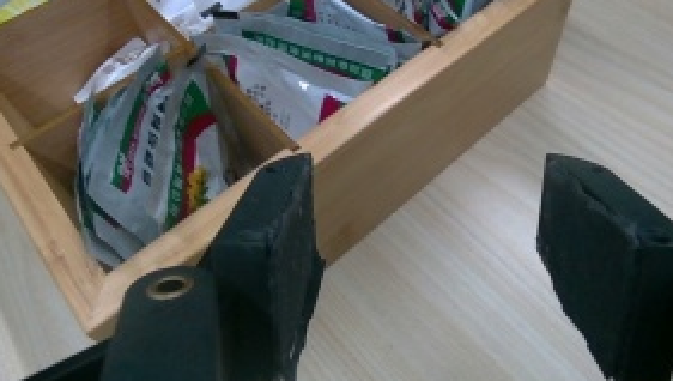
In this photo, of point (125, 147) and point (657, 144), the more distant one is point (657, 144).
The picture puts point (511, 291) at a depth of 21.7 centimeters.
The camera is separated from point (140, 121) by 19.3 centimeters.
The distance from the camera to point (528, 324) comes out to 20.9 centimeters.
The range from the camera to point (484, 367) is 20.2 centimeters.
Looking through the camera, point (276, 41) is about 20.4 centimeters away.
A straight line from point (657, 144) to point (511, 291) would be 11.2 centimeters long.
